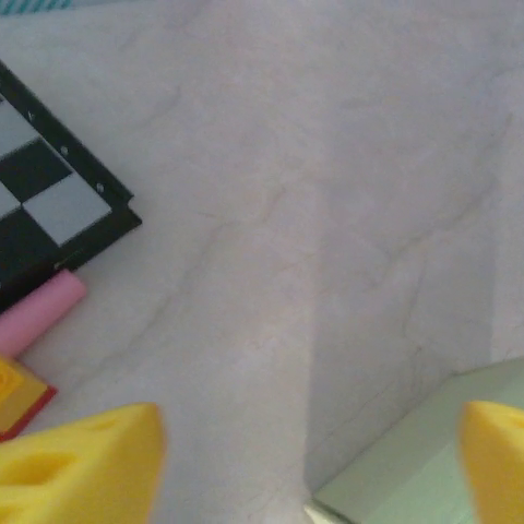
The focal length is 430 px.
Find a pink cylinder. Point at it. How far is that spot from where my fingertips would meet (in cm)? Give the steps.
Where the fingertips would meet: at (310, 425), depth ≈ 9.3 cm
Pink cylinder: at (9, 333), depth ≈ 26.5 cm
Ahead = object depth - fingertip depth = 26.5 - 9.3 = 17.2 cm
Right of the fingertips ≈ -18.7 cm
Down from the fingertips ≈ 0.9 cm
Distance = √(ahead² + right² + down²) = √(17.2² + (-18.7)² + 0.9²) = 25.4 cm
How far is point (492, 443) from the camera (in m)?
0.078
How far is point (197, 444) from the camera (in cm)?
28.5
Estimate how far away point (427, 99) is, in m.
0.453
